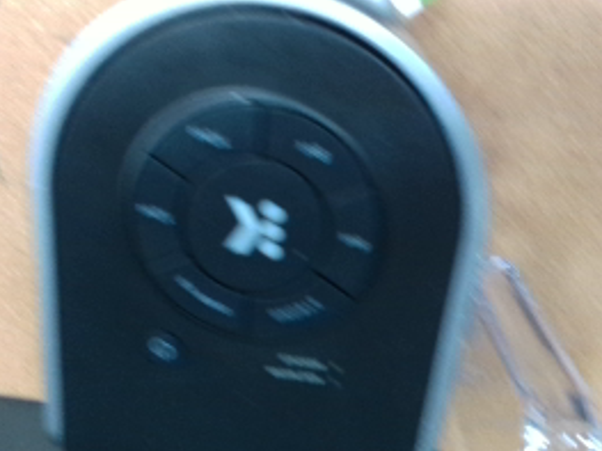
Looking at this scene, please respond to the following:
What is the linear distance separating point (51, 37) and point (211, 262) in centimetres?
34.8

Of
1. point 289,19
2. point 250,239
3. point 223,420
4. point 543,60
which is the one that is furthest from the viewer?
point 543,60

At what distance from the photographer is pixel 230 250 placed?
187mm

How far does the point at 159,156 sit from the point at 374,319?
0.073 m

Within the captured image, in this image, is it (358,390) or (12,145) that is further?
(12,145)

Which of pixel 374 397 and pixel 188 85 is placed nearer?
pixel 188 85

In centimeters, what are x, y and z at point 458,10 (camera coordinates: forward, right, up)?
(45.2, 10.1, 13.8)

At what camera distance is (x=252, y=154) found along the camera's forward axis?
0.175 metres

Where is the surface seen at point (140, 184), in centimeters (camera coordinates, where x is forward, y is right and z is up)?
(18.1, -4.2, 1.1)

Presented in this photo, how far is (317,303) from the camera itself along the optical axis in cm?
19.2

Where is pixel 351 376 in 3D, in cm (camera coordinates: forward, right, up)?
(20.2, 1.4, -4.3)

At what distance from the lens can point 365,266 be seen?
0.187 m

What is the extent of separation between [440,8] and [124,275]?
1.088 feet

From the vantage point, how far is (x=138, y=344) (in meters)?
0.202

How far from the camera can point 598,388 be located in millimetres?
560

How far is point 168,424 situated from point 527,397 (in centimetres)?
13.7

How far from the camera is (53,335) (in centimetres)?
20.3

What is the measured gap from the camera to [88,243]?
0.190 m

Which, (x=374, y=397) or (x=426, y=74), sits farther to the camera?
(x=374, y=397)

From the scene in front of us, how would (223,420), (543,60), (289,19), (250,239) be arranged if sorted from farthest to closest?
(543,60), (223,420), (250,239), (289,19)

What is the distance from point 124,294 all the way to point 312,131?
7.1 centimetres

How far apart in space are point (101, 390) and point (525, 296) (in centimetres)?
20.3

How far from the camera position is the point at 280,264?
7.39 inches
